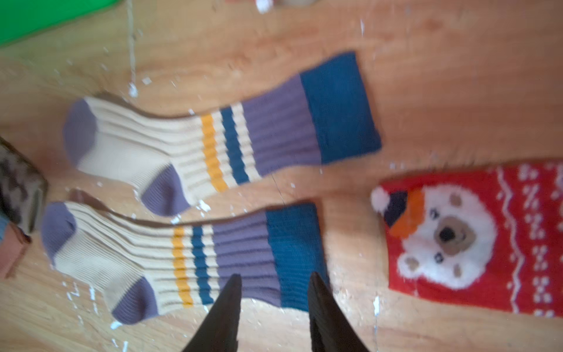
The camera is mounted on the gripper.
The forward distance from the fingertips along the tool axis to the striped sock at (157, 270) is 7.8 cm.
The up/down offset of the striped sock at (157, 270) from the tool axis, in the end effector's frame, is 9.0 cm down.
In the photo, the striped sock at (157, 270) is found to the left of the gripper.
